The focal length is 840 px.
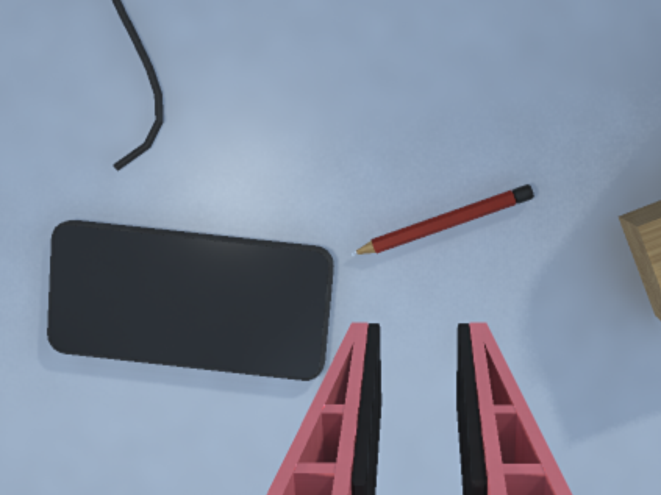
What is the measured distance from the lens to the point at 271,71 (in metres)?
0.414

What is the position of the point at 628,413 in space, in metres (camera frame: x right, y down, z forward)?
(0.151, 0.084, 0.416)

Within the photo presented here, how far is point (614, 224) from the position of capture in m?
0.404

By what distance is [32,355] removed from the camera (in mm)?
452

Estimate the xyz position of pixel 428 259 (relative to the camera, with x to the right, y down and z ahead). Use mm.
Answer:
(49, 6, 418)

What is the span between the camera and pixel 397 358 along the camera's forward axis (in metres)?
0.427

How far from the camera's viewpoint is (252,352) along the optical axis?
0.428 meters

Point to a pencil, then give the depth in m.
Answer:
(447, 220), 0.407 m

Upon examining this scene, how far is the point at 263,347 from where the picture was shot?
42.7 cm

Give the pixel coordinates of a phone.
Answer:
(189, 300)

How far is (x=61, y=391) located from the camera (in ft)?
1.486

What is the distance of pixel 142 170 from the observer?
430mm
